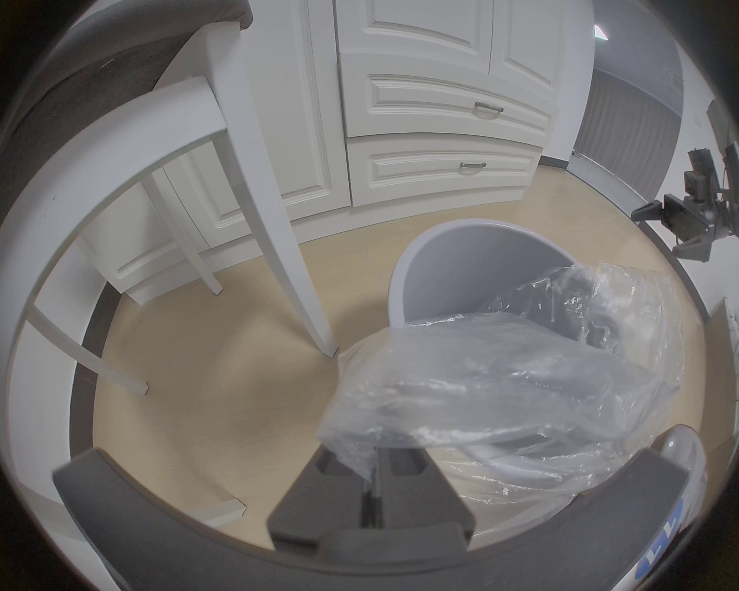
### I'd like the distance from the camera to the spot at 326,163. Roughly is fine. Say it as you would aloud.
Sixteen inches.

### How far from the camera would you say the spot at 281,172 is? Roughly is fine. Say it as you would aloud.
Fifteen inches.

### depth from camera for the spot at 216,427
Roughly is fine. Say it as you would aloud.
Eleven inches.

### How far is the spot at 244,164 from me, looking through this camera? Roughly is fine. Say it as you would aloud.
Four inches.

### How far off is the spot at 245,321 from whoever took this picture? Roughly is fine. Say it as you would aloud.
Sixteen inches.

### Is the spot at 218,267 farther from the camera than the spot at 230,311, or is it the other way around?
The spot at 218,267.

